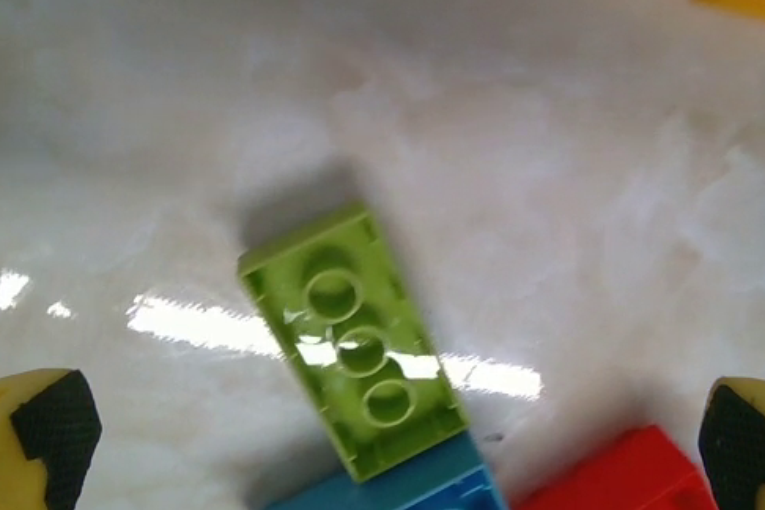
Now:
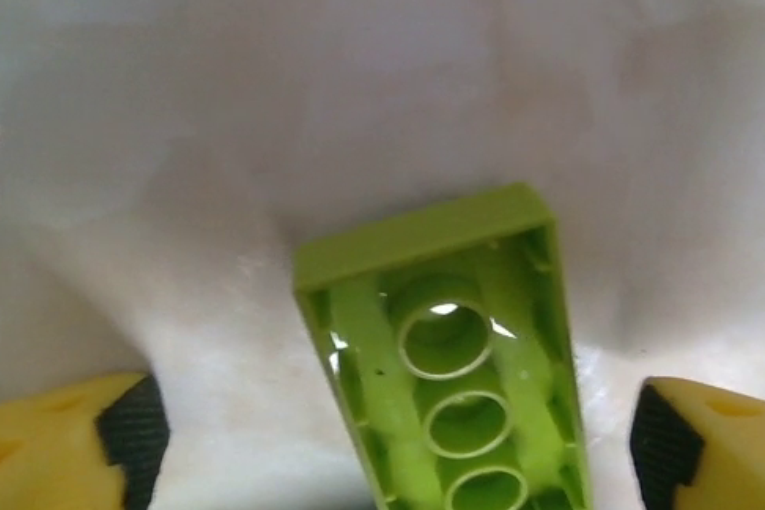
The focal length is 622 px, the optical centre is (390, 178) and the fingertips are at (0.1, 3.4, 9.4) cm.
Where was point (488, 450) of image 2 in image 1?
[380, 368]
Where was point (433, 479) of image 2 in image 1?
[357, 402]
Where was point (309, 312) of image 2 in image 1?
[251, 289]
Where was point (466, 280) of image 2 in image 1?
[335, 257]
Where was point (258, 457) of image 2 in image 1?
[245, 412]
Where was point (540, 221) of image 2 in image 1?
[365, 214]
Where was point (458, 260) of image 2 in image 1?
[327, 245]
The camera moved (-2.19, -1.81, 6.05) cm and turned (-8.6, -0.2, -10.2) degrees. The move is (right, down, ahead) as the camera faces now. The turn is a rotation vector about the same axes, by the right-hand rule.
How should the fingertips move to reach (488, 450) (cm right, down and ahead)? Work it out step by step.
In image 1: (380, 368)
Lens distortion: small
Without the rotation = (380, 368) rotated by (8.6, 0.2, 10.2) degrees = (358, 266)
Disparity in y = 266 − 450 = -184 px
Pixels from centre = 266 − 178 = 88 px
Depth = (focal length × move down − pixels from centre × move ahead) / disparity = (622 × (-1.81) − 88 × 6.05) / (-184) = (-1125.82 − 532.4) / (-184) = -1658.22 / (-184) = 9.0 cm
Right of the camera = (x − centre x) × depth / focal length = (488 − 390) × 9.0 / 622 = 1.4 cm
Down from the camera = (y − centre y) × depth / focal length = (450 − 178) × 9.0 / 622 = 3.9 cm
From the fingertips = (right, down, depth) − fingertips = (1.4, 3.9, 9.0) − (0.1, 3.4, 9.4) = (1.3, 0.5, -0.4) cm
Is that point where the fingertips would close? yes
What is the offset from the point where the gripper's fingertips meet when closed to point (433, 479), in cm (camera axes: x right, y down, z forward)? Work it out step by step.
In image 1: (357, 402)
Lens distortion: small
Without the rotation = (357, 402) rotated by (8.6, 0.2, 10.2) degrees = (331, 293)
Disparity in y = 293 − 479 = -186 px
Pixels from centre = 293 − 178 = 115 px
Depth = (focal length × move down − pixels from centre × move ahead) / disparity = (622 × (-1.81) − 115 × 6.05) / (-186) = (-1125.82 − 695.75) / (-186) = -1821.57 / (-186) = 9.8 cm
Right of the camera = (x − centre x) × depth / focal length = (433 − 390) × 9.8 / 622 = 0.7 cm
Down from the camera = (y − centre y) × depth / focal length = (479 − 178) × 9.8 / 622 = 4.7 cm
From the fingertips = (right, down, depth) − fingertips = (0.7, 4.7, 9.8) − (0.1, 3.4, 9.4) = (0.6, 1.3, 0.4) cm
Is that point where the fingertips would close? maybe
